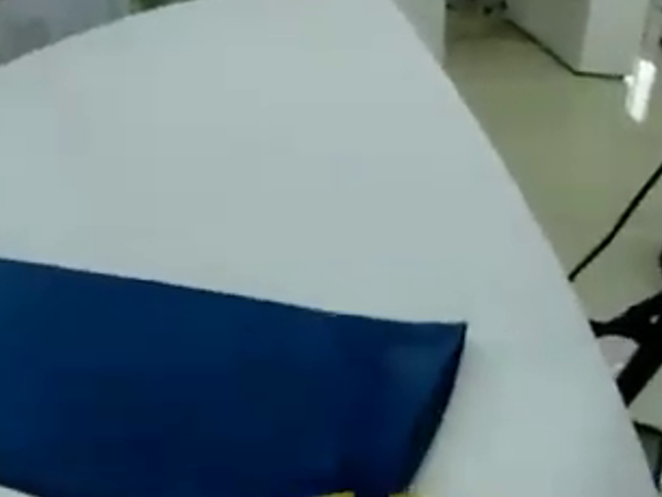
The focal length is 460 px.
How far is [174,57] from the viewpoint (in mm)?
465

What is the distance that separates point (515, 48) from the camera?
2.525m

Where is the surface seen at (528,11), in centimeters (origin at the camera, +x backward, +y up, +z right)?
(-257.3, 160.4, 127.7)

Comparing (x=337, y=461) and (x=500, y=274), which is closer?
(x=337, y=461)

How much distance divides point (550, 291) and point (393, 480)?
0.334ft

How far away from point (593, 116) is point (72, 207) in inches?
86.01

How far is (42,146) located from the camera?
13.93 inches

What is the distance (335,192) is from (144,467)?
15.9 centimetres

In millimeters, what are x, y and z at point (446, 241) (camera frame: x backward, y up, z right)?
(-200, 3, 51)

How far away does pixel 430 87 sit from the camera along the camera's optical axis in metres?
0.321

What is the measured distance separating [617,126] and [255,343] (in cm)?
217.7

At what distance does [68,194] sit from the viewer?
27.9 centimetres

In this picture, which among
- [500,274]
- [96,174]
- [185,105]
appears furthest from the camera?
[185,105]

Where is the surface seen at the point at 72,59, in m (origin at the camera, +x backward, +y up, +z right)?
(-0.589, 0.297, -0.400)

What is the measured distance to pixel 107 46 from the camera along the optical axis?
0.593m

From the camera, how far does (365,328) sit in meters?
0.166

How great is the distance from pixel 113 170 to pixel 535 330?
0.905 ft

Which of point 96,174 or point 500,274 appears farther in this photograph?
point 96,174

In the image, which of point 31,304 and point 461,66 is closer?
point 31,304

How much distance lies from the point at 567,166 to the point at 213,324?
5.617ft

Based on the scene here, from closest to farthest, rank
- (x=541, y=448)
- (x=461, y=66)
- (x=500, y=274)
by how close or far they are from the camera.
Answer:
(x=541, y=448) < (x=500, y=274) < (x=461, y=66)

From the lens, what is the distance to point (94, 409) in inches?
5.93

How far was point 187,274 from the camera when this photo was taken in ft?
0.671
